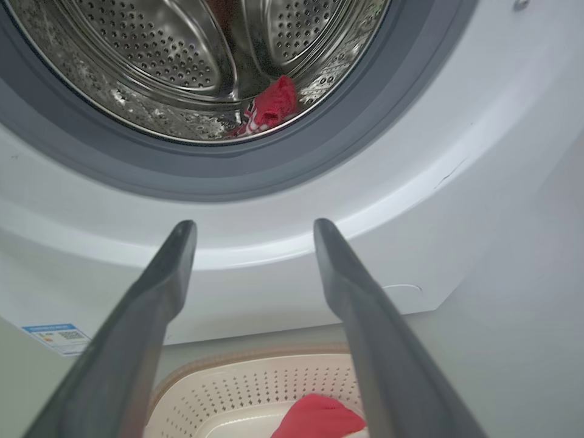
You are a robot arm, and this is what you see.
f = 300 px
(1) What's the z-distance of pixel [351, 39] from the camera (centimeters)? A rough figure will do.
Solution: That's 51 cm.
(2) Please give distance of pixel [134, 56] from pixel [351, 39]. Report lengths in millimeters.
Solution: Estimated: 378 mm.
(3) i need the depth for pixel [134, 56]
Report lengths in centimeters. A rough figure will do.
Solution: Roughly 49 cm from the viewpoint.
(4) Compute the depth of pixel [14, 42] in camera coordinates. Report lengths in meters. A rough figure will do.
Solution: Maybe 0.19 m.
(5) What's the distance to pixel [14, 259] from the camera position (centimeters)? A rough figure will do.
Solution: 25 cm.
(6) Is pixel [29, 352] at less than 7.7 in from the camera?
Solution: no
